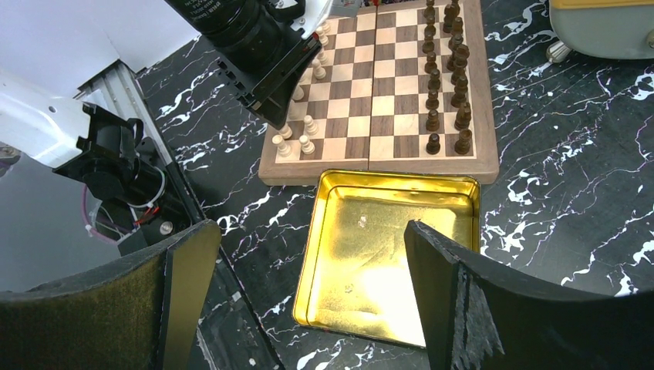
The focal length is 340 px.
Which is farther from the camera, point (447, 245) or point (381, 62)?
point (381, 62)

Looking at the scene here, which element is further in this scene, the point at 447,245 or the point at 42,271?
the point at 42,271

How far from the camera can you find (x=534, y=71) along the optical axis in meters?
0.427

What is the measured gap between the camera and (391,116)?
0.420 metres

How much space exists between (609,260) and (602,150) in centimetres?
12.4

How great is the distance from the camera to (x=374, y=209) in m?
0.398

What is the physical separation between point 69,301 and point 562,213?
0.416m

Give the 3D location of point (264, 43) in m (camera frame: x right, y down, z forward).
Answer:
(-0.056, -0.129, 0.296)

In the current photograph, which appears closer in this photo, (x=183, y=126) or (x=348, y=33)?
(x=348, y=33)

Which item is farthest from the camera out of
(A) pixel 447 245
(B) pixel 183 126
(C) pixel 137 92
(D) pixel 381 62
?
(C) pixel 137 92

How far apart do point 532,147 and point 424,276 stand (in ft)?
1.135

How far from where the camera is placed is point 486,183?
383 mm

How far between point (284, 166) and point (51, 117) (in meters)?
0.246

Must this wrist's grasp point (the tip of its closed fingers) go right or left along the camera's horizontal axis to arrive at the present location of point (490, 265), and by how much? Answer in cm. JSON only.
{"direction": "right", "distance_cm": 5.3}

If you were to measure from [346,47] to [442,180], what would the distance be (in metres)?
0.255

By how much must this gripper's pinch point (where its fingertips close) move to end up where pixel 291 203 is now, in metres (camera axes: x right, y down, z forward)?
(-0.038, 0.002, 0.285)

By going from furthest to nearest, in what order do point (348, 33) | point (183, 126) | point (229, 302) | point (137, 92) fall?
point (137, 92), point (183, 126), point (348, 33), point (229, 302)

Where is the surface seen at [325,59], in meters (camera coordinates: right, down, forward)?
(-0.004, -0.186, 0.482)

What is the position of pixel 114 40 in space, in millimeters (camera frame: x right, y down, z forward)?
(-396, -275, 615)

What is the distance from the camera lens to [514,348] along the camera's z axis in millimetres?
65

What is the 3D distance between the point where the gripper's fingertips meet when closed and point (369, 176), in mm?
238

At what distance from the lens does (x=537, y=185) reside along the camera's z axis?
1.212ft

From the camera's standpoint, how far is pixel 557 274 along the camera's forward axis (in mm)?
330

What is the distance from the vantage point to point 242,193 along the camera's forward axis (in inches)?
18.01

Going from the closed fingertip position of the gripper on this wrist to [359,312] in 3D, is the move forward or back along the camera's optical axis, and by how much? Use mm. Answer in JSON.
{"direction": "forward", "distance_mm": 208}

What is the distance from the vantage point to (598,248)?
0.331m

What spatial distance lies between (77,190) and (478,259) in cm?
63.1
